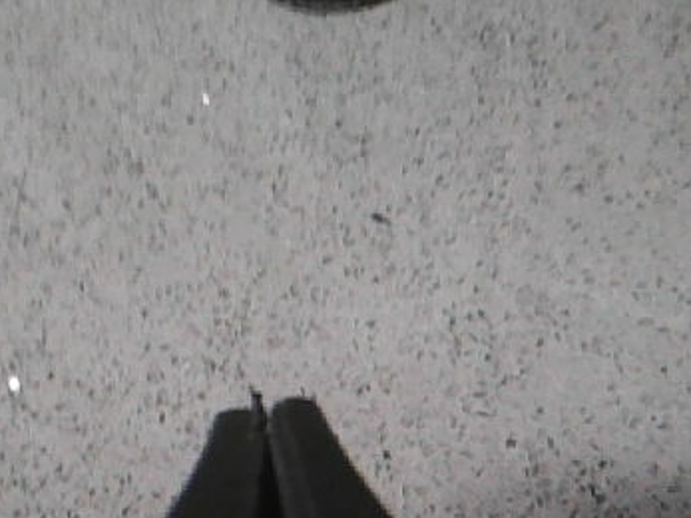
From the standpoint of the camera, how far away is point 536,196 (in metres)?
0.272

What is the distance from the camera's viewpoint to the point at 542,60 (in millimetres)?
295

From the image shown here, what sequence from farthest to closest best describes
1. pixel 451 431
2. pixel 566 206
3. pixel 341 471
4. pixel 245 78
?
pixel 245 78
pixel 566 206
pixel 451 431
pixel 341 471

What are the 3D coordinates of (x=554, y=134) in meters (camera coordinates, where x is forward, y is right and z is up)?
(0.281, 0.059, 0.035)

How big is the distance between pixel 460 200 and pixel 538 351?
0.166 ft

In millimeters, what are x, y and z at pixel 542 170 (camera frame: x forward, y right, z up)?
(276, 55, 25)

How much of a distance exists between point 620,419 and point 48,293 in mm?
167

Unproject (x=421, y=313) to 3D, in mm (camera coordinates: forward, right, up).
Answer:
(262, 20, -14)

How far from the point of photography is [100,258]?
296 mm

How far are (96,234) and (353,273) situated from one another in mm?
86

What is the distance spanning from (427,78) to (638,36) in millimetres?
62

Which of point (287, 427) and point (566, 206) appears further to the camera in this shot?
point (566, 206)

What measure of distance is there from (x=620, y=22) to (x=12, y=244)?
0.199 m

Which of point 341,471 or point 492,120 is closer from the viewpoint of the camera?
point 341,471

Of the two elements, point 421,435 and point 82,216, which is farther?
point 82,216

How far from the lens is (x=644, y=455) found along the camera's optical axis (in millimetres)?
232

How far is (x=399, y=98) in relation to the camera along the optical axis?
300 mm

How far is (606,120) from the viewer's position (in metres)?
0.279

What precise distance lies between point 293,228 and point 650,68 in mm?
111

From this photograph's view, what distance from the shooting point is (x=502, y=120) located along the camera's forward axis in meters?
0.288

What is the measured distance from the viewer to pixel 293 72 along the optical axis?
0.316 metres

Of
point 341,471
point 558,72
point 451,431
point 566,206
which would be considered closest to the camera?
point 341,471

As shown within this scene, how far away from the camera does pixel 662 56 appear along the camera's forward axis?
0.285 meters
